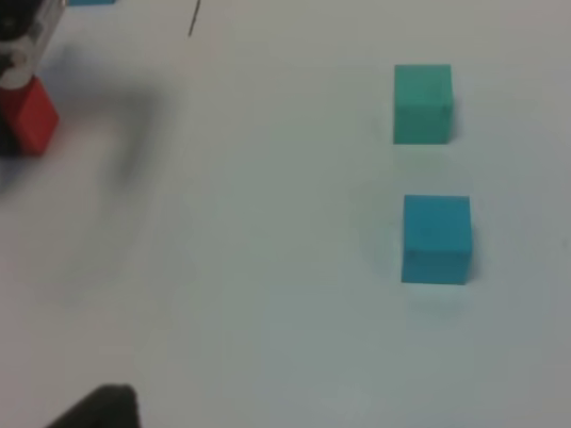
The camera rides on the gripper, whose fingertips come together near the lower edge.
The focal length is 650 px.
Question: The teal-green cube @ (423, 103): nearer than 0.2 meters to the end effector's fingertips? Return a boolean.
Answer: false

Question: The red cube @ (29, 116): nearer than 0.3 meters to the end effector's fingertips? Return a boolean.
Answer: false

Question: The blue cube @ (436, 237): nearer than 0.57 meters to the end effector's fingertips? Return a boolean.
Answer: true

